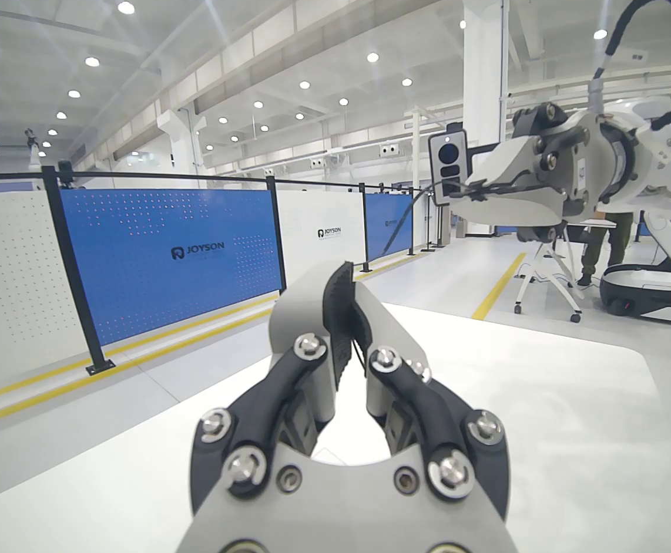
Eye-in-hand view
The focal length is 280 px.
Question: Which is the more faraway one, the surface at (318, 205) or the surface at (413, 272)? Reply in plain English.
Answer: That would be the surface at (413, 272).

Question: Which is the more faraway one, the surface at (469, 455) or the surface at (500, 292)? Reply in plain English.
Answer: That would be the surface at (500, 292).

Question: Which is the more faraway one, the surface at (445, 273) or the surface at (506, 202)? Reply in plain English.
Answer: That would be the surface at (445, 273).

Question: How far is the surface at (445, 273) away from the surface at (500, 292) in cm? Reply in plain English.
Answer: About 85 cm apart.

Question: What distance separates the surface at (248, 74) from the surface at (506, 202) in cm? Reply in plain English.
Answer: My estimate is 592 cm.

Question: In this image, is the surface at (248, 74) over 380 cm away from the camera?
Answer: Yes

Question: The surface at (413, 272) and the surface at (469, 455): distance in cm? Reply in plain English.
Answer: I'd say 349 cm.

